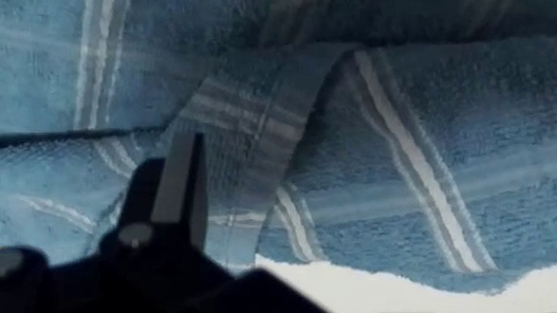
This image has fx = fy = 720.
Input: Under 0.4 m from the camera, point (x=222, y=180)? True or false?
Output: True.
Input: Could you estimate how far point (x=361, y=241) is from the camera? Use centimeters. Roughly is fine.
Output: About 26 cm.
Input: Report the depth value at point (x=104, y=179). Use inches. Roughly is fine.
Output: About 11 in.
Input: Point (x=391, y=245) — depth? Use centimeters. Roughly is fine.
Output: About 26 cm.
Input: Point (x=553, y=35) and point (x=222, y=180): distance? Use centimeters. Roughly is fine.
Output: About 12 cm.
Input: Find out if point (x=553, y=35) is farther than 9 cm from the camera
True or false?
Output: True.
